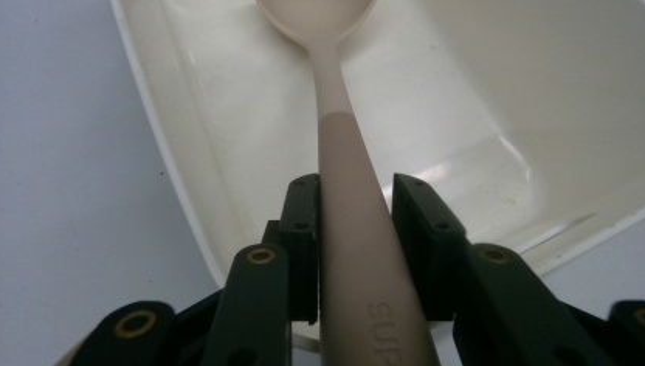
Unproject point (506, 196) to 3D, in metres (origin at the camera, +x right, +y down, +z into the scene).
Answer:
(0.112, 0.008, 0.204)

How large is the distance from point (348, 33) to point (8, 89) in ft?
0.686

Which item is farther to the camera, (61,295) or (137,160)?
(137,160)

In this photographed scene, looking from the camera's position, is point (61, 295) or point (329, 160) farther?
point (61, 295)

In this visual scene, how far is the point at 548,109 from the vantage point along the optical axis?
0.633 ft

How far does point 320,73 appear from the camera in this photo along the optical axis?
7.29 inches

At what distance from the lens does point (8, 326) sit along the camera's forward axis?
15.2 cm

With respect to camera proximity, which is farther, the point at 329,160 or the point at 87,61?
the point at 87,61

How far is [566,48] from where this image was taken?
0.575 ft

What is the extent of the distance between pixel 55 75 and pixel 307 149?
0.537 feet

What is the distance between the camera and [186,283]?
0.167 m

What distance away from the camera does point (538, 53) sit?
0.621 feet

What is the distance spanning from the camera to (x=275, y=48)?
231 millimetres

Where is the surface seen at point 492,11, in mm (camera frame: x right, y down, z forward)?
(105, -106, 207)

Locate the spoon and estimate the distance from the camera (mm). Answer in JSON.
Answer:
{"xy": [343, 152], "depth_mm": 119}

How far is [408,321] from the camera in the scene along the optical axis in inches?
2.62

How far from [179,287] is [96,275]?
41mm

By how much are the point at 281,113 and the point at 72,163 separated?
0.397 feet
